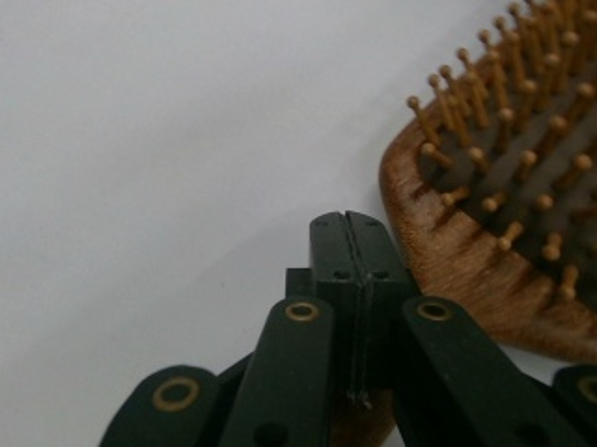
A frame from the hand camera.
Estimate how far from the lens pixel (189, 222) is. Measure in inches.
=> 5.1
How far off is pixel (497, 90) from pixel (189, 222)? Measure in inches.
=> 3.7
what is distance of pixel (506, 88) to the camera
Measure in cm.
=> 9.7
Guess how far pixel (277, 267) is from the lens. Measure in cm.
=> 12.1
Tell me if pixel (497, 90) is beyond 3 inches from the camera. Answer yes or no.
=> yes
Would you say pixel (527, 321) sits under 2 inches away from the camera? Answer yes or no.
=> no
